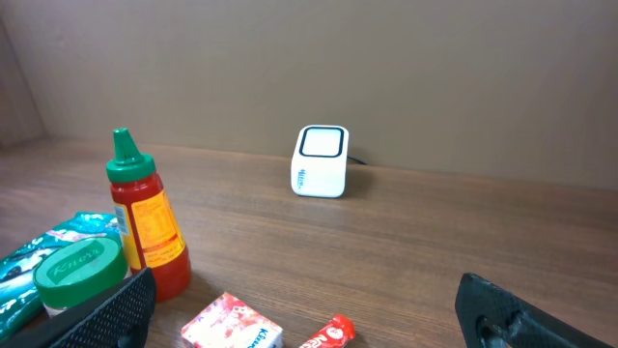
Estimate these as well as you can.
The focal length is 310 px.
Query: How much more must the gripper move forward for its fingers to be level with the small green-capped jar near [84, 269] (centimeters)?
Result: Approx. 13.0 centimeters.
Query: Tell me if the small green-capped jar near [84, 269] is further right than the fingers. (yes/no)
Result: No.
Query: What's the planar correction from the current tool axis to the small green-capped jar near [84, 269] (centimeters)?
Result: Left: 18.6 centimeters, down: 11.0 centimeters.
